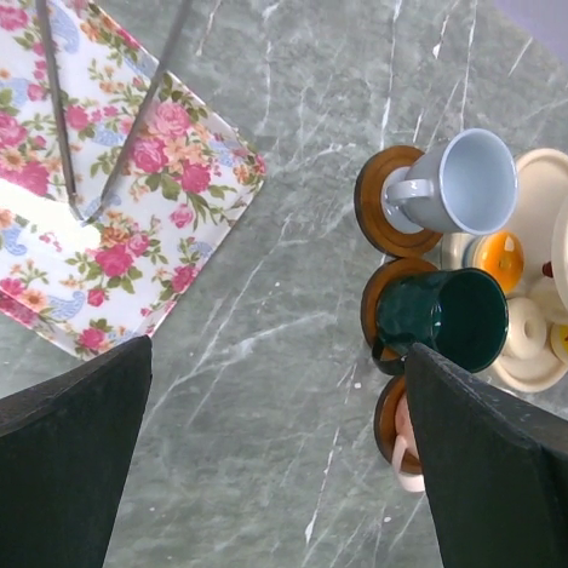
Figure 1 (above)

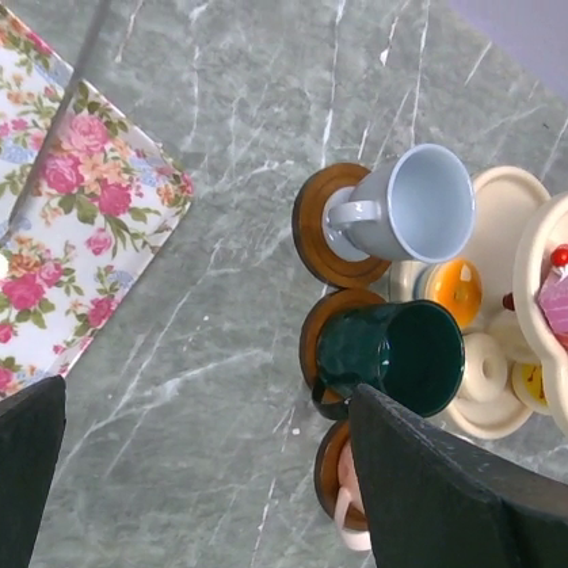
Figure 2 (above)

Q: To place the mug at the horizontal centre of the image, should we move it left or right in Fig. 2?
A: left
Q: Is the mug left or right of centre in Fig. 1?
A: right
